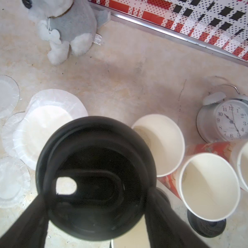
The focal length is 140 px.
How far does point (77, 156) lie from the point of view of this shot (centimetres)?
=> 8.8 cm.
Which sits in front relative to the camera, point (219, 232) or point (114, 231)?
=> Point (114, 231).
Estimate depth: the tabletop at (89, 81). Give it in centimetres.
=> 39.2 cm.
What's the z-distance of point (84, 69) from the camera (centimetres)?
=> 39.4 cm.
